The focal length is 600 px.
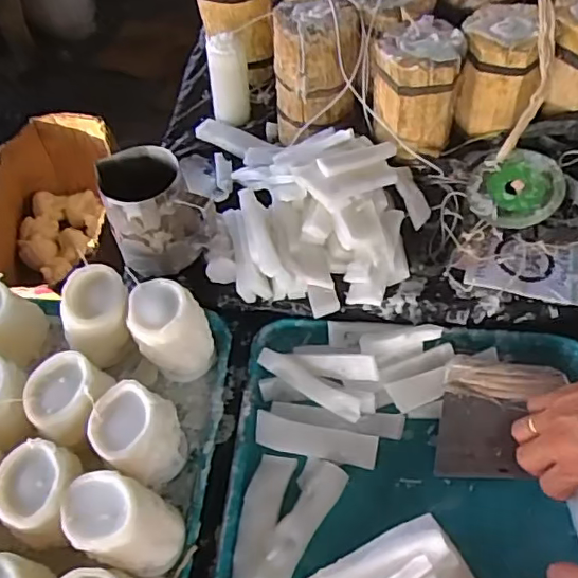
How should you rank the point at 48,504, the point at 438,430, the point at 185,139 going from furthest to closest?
1. the point at 185,139
2. the point at 438,430
3. the point at 48,504

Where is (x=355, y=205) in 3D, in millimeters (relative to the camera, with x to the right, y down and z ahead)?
(67, -85, 611)

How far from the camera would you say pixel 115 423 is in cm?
50.2

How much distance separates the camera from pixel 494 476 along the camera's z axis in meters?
0.545

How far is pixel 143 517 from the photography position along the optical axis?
18.48 inches

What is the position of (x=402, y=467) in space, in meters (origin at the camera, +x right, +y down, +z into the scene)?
(0.106, 0.165, 0.557)

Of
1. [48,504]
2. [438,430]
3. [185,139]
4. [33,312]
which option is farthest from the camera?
[185,139]

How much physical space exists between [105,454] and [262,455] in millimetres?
150

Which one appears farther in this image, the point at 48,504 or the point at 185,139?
the point at 185,139

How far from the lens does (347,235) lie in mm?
595

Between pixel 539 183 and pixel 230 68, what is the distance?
0.366m

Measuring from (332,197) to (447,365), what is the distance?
19.9 centimetres

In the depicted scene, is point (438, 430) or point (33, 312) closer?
point (438, 430)

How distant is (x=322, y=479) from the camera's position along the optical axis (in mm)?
549

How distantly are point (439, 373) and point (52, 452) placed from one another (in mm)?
355

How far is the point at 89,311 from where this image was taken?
562 millimetres

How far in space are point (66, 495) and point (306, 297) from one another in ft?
0.935

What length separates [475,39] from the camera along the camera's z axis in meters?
0.601

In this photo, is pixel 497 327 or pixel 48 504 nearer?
pixel 48 504

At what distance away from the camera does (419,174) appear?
66.3cm

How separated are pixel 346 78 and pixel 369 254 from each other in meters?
0.199

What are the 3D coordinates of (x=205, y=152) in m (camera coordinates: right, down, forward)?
(-0.103, -0.169, 0.745)

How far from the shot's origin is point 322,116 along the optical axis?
68.3 centimetres
